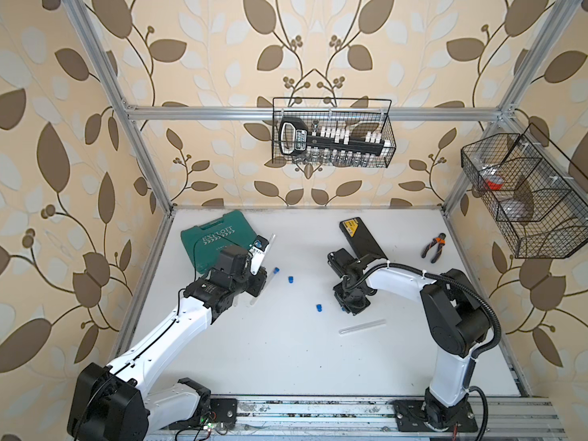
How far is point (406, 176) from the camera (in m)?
1.13
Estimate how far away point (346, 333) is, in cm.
89.7
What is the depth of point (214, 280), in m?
0.63
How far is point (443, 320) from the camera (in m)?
0.50
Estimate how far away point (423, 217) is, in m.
1.20
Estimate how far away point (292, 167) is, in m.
1.12
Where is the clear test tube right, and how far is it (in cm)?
(382, 321), 92.5 cm
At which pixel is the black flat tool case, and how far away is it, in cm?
(359, 238), 110.0 cm
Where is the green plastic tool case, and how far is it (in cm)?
(204, 245), 105.0 cm
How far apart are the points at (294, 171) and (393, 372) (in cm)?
75.5
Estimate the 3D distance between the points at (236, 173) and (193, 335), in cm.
73.8
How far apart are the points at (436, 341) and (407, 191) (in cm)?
78.0
